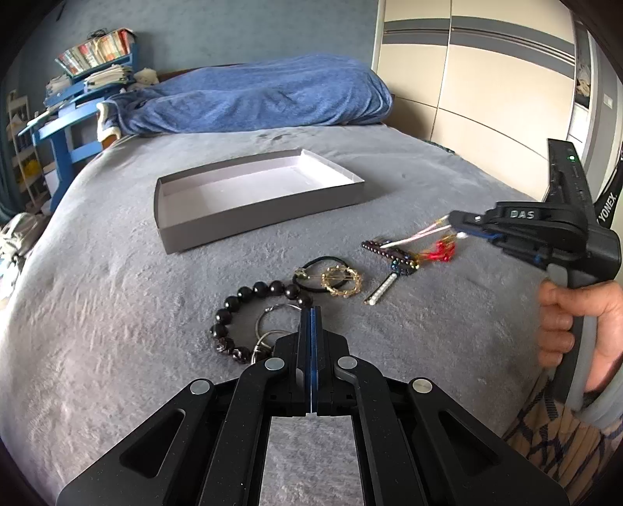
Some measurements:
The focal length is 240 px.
Prompt: how far away is the rumpled blue blanket located at (253, 97) from the camera in this shot
(in metres) Roughly is fine.
Response: Close to 0.84m.

Prompt: how far away is the white pearl bar located at (382, 290) from the camera in this shot
(in metres) Roughly is fine.
Response: Close to 0.22m.

Prompt: how far away is the empty grey box located at (249, 218) from the camera in this shot
(in metres) Roughly is fine.
Response: Close to 0.27m.

Prompt: how far away is the surface at (159, 261) from the camera in this shot
(in metres) Roughly is fine.
Response: Close to 0.24m.

Prompt: how far away is the surface at (157, 82) from the camera in this shot
(in metres) Roughly is fine.
Response: Close to 1.02m.

Prompt: how far away is the surface at (346, 255) from the camera in this shot
(in metres) Roughly is fine.
Response: Close to 0.27m.

Prompt: Is it the surface at (185, 259) or the surface at (483, 365) that's closer to the camera?
Response: the surface at (483, 365)

Prompt: I want to know how far the surface at (391, 246) is from the camera. (in metres) Roughly is fine.
Response: 0.28m.

